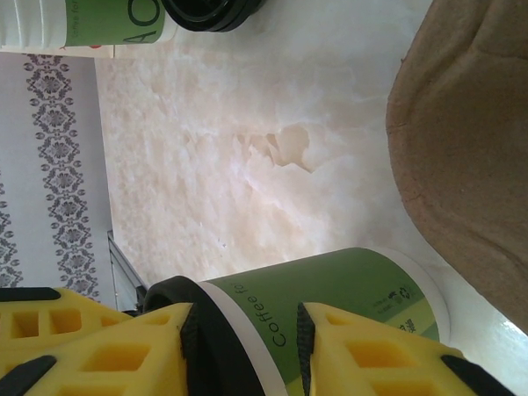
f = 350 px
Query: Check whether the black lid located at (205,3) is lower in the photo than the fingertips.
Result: no
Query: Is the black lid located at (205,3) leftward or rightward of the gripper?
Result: left
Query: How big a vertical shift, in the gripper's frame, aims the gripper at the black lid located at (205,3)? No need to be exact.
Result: 3 in up
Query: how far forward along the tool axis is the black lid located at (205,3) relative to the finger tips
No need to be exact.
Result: 7 in
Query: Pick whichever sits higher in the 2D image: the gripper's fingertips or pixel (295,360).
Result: the gripper's fingertips
